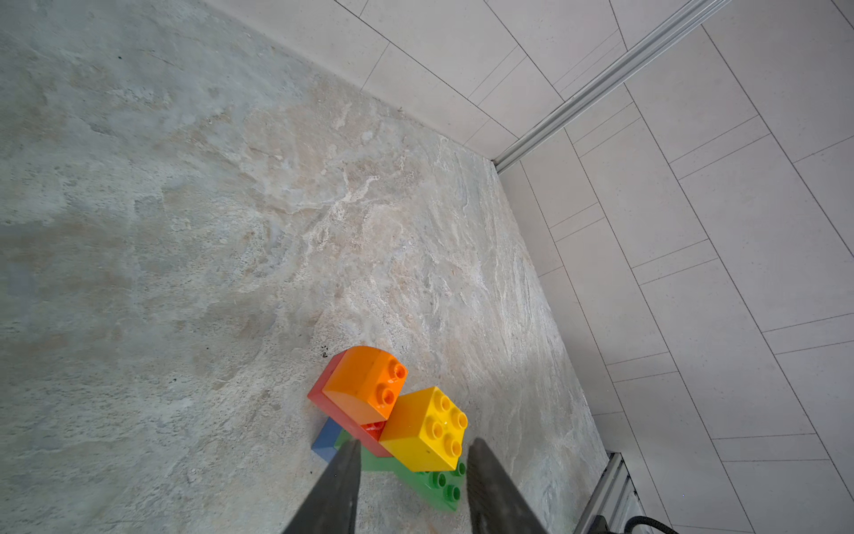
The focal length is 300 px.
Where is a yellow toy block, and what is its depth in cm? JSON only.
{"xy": [425, 425], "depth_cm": 16.3}
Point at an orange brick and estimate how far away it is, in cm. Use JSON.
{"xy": [363, 388], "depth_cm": 16.0}
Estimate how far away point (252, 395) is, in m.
0.229
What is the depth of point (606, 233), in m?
0.669
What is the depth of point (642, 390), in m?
0.629
